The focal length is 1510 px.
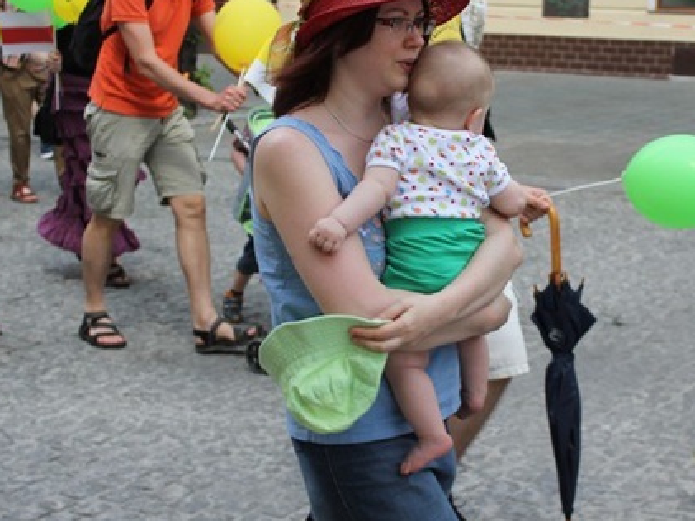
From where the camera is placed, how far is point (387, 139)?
8.73ft

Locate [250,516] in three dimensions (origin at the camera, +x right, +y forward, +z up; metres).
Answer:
(-0.29, 4.48, -0.76)

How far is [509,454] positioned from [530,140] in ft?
25.3

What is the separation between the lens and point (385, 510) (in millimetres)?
2643

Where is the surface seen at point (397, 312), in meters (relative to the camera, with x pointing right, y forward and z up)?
(0.08, 2.53, -0.09)

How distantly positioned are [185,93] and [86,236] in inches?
36.3

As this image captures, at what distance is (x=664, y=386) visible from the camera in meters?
5.75

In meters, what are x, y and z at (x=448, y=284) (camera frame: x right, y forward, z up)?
(0.18, 2.66, -0.04)

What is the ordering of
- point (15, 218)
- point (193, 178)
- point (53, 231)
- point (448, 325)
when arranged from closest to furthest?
point (448, 325) → point (193, 178) → point (53, 231) → point (15, 218)

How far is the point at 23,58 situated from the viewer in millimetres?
10180

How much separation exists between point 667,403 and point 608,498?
1.05 metres

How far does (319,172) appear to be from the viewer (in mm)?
2541

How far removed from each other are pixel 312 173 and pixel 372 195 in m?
0.11

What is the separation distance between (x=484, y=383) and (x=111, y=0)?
146 inches

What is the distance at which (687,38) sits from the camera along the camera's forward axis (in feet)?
56.1

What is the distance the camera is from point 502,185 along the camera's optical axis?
279 centimetres

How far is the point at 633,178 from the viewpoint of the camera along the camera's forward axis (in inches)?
145

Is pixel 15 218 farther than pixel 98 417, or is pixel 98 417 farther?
pixel 15 218

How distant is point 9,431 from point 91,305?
1.26 m

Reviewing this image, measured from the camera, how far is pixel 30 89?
10183mm

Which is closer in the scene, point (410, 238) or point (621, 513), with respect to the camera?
point (410, 238)

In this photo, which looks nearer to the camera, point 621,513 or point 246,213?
point 621,513

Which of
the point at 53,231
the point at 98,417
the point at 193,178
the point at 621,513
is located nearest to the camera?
the point at 621,513
